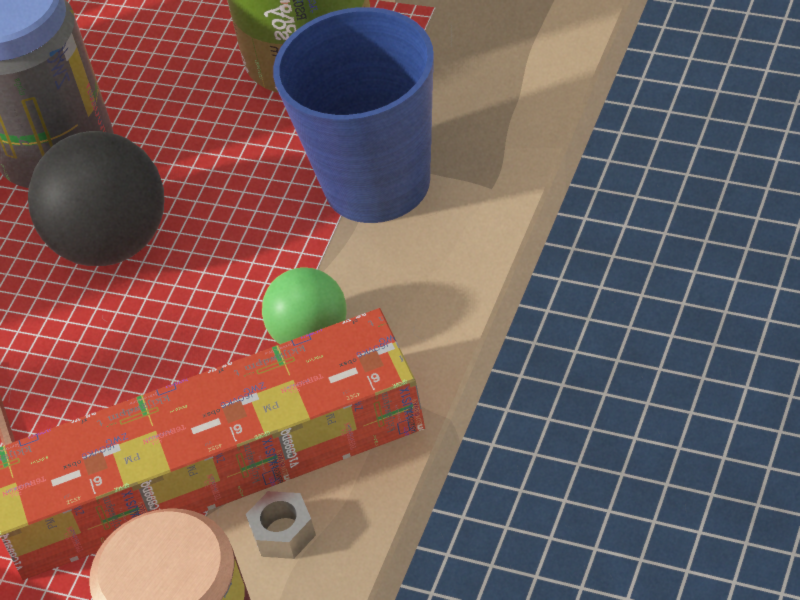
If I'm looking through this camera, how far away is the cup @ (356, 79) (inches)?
38.9 inches.
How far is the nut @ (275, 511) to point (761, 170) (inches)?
Just about 47.4 inches.
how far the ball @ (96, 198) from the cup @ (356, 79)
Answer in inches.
It's about 5.7 inches.
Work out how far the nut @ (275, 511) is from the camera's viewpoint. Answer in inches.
The nut @ (275, 511) sits about 34.4 inches away.
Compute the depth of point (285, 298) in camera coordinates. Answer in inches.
35.9 inches.
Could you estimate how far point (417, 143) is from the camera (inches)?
I'd say 37.5 inches.
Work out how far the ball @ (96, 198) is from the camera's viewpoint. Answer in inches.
About 37.1 inches from the camera.
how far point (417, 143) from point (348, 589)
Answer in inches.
8.9 inches or so.
